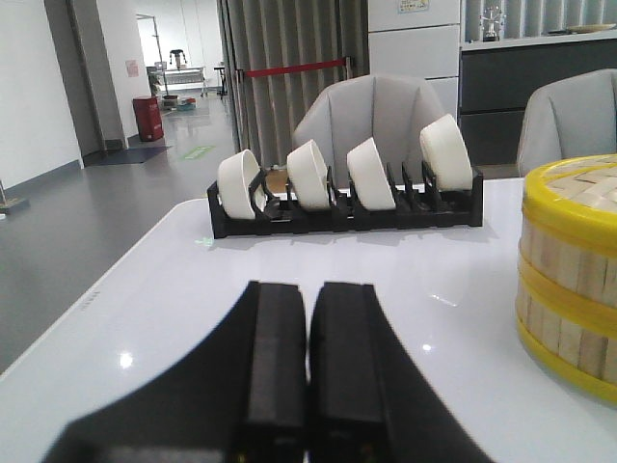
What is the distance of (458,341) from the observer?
438 mm

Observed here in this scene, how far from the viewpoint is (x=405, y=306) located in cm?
50.4

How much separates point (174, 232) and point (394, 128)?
0.966 meters

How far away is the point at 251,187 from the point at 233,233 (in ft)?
0.252

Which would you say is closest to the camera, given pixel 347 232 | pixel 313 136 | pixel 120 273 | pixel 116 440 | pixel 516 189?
pixel 116 440

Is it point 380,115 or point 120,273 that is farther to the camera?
point 380,115

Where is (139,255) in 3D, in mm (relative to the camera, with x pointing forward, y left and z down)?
(702, 252, 67)

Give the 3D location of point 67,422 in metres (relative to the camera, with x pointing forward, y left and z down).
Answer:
(0.377, 0.191, 0.168)

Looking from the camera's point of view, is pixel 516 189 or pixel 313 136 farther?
pixel 313 136

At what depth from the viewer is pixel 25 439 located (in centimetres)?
36.7

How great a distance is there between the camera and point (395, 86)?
154.8 cm

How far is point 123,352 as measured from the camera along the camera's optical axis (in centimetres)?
46.7

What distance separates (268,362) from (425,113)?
1.468m

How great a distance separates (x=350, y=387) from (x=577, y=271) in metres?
0.332

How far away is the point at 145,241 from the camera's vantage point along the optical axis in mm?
752

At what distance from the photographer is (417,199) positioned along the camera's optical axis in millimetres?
768

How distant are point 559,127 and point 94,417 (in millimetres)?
1140

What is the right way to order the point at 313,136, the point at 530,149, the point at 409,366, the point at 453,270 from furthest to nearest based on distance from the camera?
1. the point at 313,136
2. the point at 530,149
3. the point at 453,270
4. the point at 409,366

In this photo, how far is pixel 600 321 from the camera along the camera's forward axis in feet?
1.127

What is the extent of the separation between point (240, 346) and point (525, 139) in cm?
105.7

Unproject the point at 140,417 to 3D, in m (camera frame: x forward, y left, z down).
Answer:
(0.065, 0.023, 0.028)

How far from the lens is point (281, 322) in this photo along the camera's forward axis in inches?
3.75

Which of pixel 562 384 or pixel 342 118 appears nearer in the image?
pixel 562 384
